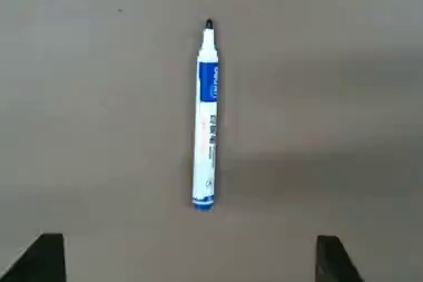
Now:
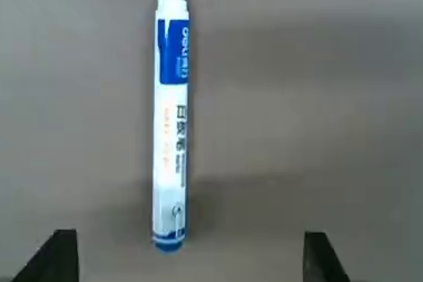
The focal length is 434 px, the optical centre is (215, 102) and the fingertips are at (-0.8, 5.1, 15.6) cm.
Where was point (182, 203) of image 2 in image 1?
[212, 178]
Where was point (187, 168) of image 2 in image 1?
[216, 156]
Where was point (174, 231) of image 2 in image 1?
[207, 196]
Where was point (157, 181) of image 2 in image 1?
[196, 162]
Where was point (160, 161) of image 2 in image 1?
[199, 149]
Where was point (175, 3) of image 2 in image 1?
[209, 52]
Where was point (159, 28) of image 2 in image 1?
[200, 67]
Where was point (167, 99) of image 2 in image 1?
[204, 111]
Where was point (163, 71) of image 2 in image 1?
[202, 93]
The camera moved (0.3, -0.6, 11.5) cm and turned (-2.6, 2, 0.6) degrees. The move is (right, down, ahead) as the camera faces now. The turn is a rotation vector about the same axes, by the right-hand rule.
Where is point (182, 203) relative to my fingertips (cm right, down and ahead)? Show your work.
In image 1: (212, 178)
Lens distortion: small
With the camera's turn undone = (212, 178) rotated by (2.6, -2, -0.6) degrees = (198, 158)
Parallax in y = 158 − 203 = -45 px
Pixels from centre = 158 − 102 = 56 px
Depth = (focal length × move down − pixels from centre × move ahead) ÷ parallax = (434 × (-0.6) − 56 × 11.5) ÷ (-45) = (-260.4 − 644) ÷ (-45) = -904.4 ÷ (-45) = 20.1 cm
Right of the camera = (x − centre x) × depth ÷ focal length = (182 − 215) × 20.1 ÷ 434 = -1.5 cm
Down from the camera = (y − centre y) × depth ÷ focal length = (203 − 102) × 20.1 ÷ 434 = 4.7 cm
From the fingertips = (right, down, depth) − fingertips = (-1.5, 4.7, 20.1) − (-0.8, 5.1, 15.6) = (-0.7, -0.4, 4.5) cm
Is that point where the fingertips would close? no
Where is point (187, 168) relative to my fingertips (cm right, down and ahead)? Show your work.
In image 1: (216, 156)
Lens distortion: small
With the camera's turn undone = (216, 156) rotated by (2.6, -2, -0.6) degrees = (201, 136)
Parallax in y = 136 − 168 = -32 px
Pixels from centre = 136 − 102 = 34 px
Depth = (focal length × move down − pixels from centre × move ahead) ÷ parallax = (434 × (-0.6) − 34 × 11.5) ÷ (-32) = (-260.4 − 391) ÷ (-32) = -651.4 ÷ (-32) = 20.4 cm
Right of the camera = (x − centre x) × depth ÷ focal length = (187 − 215) × 20.4 ÷ 434 = -1.3 cm
Down from the camera = (y − centre y) × depth ÷ focal length = (168 − 102) × 20.4 ÷ 434 = 3.1 cm
From the fingertips = (right, down, depth) − fingertips = (-1.3, 3.1, 20.4) − (-0.8, 5.1, 15.6) = (-0.5, -2.0, 4.8) cm
Is that point where the fingertips would close? no
